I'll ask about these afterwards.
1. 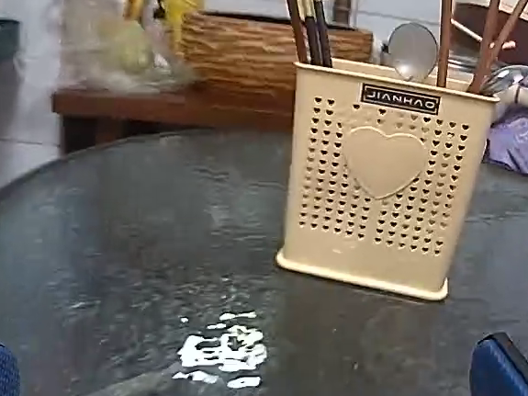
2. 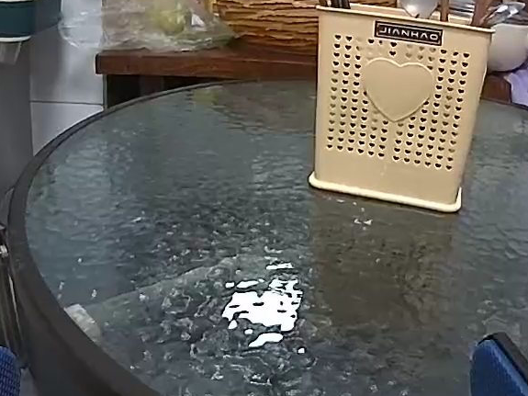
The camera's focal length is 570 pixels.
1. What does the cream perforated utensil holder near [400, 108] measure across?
5 inches
